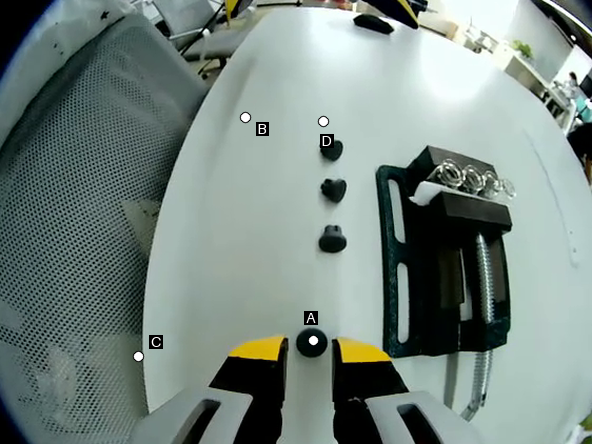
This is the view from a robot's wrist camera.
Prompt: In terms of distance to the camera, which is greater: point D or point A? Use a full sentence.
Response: Checking point D against point A, the farther from the camera turns out to be point D.

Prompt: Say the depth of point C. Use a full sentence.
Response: The camera's distance to point C comes out to 13.4 centimetres.

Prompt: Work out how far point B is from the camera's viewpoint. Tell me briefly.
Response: Point B appears at a camera distance of 20.6 centimetres.

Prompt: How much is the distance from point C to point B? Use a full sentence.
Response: The direct distance between point C and point B works out to 24.9 centimetres.

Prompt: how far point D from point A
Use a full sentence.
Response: Taking depth into account, point D and point A are 18.9 centimetres apart.

